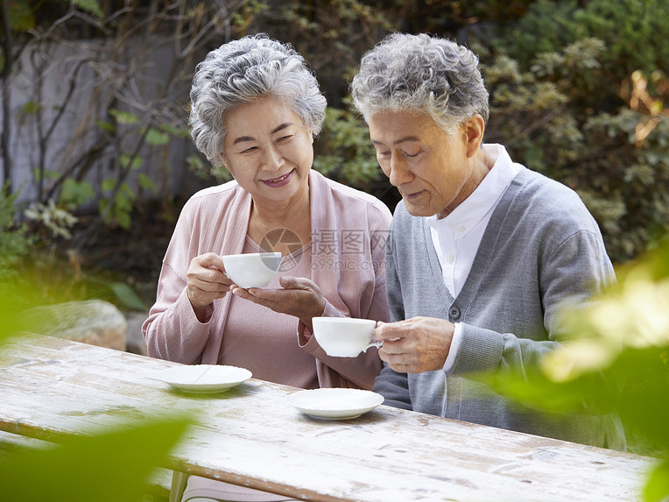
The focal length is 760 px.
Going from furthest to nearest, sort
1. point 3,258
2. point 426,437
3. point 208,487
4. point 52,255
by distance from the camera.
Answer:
point 52,255
point 3,258
point 208,487
point 426,437

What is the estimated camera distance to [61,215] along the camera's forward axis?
15.7 feet

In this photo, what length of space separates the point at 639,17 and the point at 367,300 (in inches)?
166

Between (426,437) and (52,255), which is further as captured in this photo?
(52,255)

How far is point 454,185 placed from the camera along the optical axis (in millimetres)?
1931

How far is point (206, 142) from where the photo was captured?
91.3 inches

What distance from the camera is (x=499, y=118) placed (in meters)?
5.34

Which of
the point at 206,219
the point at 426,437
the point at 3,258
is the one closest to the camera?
the point at 426,437

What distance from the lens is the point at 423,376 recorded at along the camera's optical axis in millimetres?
2061

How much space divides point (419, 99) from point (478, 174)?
0.96ft

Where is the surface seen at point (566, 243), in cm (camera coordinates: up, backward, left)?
(2, -178, -54)

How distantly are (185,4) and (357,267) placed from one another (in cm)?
389

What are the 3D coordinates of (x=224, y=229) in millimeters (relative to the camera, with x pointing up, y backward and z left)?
(69, -2407, 349)

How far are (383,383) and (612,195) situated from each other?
4015 millimetres

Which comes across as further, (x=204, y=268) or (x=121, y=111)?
(x=121, y=111)

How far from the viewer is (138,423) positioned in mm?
216

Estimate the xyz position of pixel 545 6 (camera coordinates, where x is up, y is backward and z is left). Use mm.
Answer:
(1838, -5732, -1584)

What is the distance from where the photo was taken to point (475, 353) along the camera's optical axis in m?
1.64

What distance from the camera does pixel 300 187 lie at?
2.32 meters

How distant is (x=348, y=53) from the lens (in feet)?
17.2

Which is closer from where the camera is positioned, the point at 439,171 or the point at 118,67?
the point at 439,171

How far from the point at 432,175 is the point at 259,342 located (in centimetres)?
76

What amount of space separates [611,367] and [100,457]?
0.64ft
